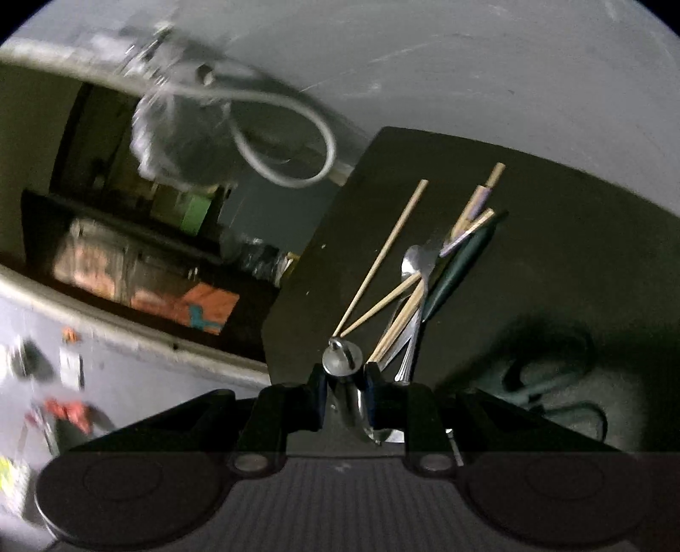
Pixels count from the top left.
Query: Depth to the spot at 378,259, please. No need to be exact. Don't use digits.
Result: three hundred ninety millimetres
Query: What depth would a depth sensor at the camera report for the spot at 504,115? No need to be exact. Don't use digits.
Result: two hundred four millimetres
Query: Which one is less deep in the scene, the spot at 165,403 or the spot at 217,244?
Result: the spot at 165,403
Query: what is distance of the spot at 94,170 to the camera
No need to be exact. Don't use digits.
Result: one thousand four hundred fifty-two millimetres
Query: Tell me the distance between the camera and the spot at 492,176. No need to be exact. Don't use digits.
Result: two hundred seventy-one millimetres
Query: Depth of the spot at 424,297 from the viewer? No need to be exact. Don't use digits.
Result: two hundred eighty-nine millimetres
